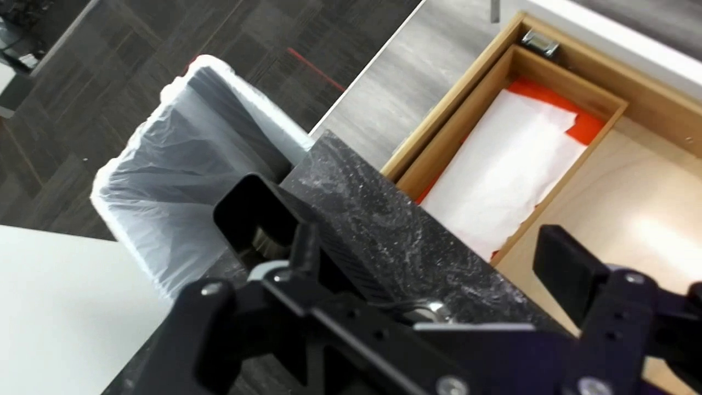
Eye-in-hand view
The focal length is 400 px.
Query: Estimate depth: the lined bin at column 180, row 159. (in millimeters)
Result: Its depth is about 857 mm.
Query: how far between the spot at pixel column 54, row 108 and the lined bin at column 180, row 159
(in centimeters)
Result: Just about 170.4 cm.
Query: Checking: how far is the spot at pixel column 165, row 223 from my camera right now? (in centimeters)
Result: Depth: 79.5 cm.
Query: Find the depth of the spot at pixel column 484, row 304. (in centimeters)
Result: Roughly 37.0 cm from the viewpoint.
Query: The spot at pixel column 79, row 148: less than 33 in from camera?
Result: No
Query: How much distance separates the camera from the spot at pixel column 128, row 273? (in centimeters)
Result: It's roughly 108.6 cm from the lens.
